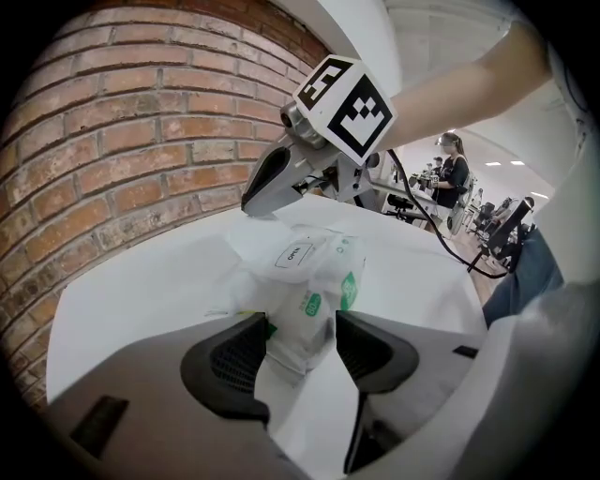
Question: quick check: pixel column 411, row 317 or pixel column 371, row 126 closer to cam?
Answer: pixel column 371, row 126

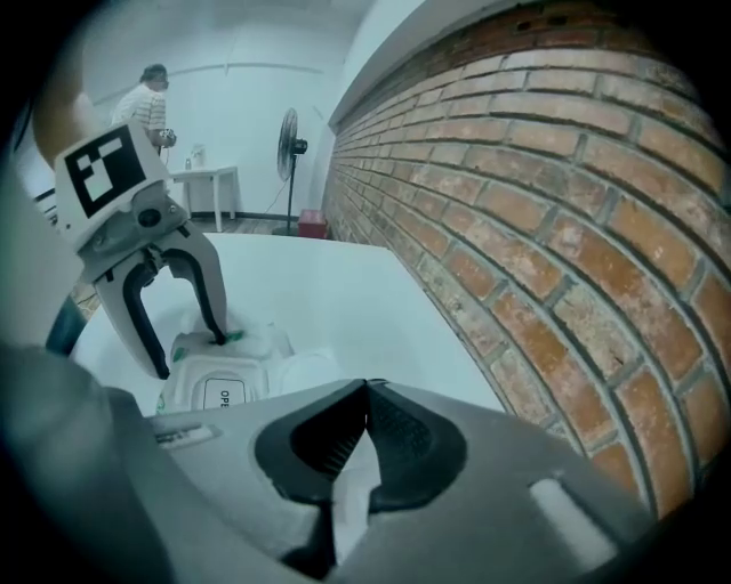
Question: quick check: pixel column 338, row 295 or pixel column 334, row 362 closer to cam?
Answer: pixel column 334, row 362

